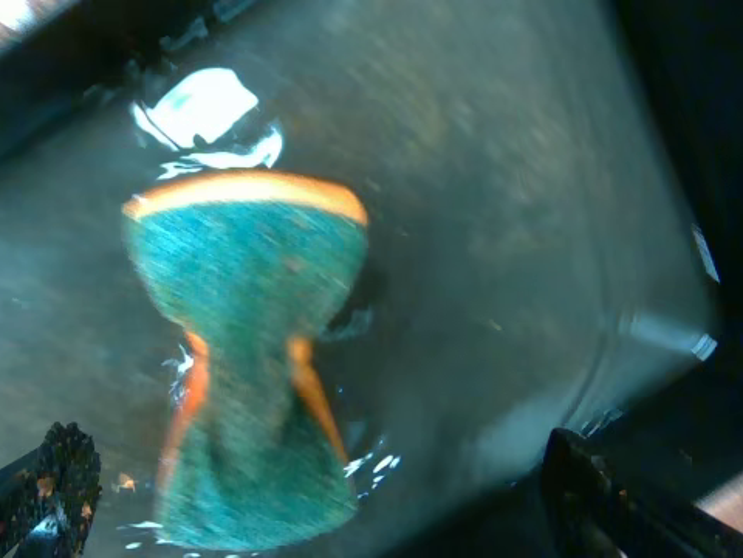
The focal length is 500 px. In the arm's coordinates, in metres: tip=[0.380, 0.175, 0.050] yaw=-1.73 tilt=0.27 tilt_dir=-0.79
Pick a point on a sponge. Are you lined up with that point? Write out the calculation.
Sponge: pixel (248, 237)
Going straight down, the gripper lands at: (298, 393)
Error right in the image ≈ -0.010 m
Error up in the image ≈ 0.038 m
Image right, in the arm's axes = (cos(yaw), sin(yaw)) = (cos(-1.73), sin(-1.73)) = (-0.159, -0.987)
Image up, in the arm's axes = (-sin(yaw), cos(yaw)) = (0.987, -0.159)
Move = error right × image right + error up × image up = -0.010 × (-0.159, -0.987) + 0.038 × (0.987, -0.159) = (0.039, 0.004) m
Goal = tip + move = (0.380, 0.175) + (0.039, 0.004) = (0.419, 0.179) m
Distance to move = √(0.039² + 0.004²) = 0.039 m
Lined up (within 0.02 m)? 0.039 ≥ 0.02, so no
